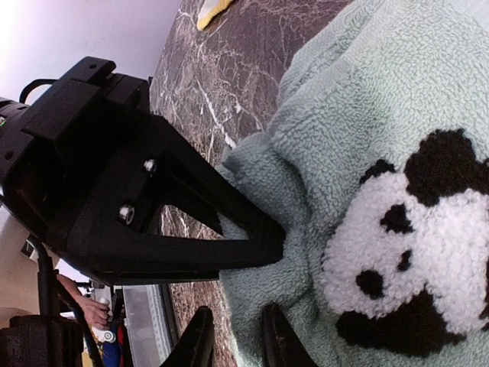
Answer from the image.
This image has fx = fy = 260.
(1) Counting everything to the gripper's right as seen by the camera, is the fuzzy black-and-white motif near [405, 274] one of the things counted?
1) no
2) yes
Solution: 2)
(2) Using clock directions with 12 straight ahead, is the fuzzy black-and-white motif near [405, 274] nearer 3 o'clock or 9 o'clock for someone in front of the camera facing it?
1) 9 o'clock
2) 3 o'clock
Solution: 1)
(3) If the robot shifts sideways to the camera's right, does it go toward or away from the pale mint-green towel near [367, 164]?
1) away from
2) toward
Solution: 2)
